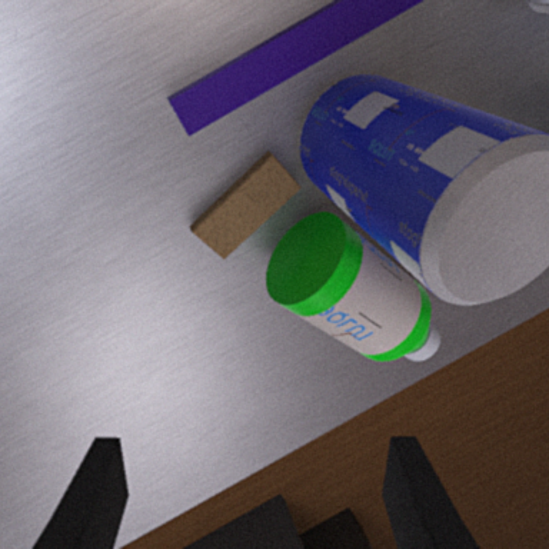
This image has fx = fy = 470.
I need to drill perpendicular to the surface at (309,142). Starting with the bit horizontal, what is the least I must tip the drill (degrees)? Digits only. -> 0
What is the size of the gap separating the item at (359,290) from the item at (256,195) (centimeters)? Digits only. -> 1.7
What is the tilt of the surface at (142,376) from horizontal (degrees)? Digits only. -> 0
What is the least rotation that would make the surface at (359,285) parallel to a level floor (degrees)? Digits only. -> 21
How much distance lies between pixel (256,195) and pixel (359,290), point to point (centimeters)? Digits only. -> 7.5
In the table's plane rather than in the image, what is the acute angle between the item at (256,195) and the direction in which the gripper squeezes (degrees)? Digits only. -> 40
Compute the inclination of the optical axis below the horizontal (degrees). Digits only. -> 53
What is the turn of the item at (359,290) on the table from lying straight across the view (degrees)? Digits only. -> 43
